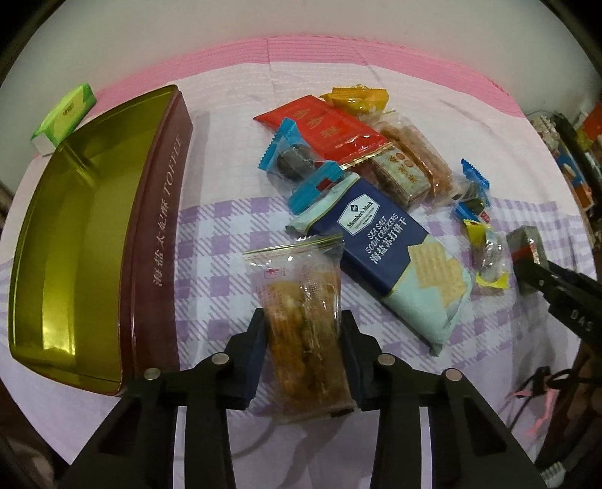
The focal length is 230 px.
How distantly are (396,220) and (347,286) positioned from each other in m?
0.055

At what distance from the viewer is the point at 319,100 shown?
186mm

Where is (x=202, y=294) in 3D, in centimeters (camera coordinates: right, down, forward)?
(-7.1, 2.8, 15.2)

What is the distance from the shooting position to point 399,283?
13.1cm

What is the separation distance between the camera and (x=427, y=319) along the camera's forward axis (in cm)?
12.6

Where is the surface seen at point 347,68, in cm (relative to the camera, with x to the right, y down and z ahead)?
(6.9, -28.5, 26.1)

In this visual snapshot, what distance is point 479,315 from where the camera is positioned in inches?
5.55

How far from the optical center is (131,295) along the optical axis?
3.72 inches

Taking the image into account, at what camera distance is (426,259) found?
0.137 meters

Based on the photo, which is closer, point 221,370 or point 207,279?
point 221,370

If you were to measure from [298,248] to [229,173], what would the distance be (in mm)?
109

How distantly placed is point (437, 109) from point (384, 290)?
29.0cm

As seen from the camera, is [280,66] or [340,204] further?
[280,66]

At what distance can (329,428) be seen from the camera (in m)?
0.120

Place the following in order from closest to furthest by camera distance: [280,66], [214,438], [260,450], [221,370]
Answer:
1. [214,438]
2. [221,370]
3. [260,450]
4. [280,66]

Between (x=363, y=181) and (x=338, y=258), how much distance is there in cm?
6.3

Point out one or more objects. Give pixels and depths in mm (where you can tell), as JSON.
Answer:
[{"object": "orange-topped packet", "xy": [355, 97], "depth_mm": 171}, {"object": "open gold toffee tin", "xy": [75, 233]}, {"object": "blue soda cracker pack", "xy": [391, 255], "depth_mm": 136}, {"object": "red packet", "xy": [324, 128], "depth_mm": 168}, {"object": "green tissue pack", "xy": [64, 112]}]

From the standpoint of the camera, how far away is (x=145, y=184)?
118 mm
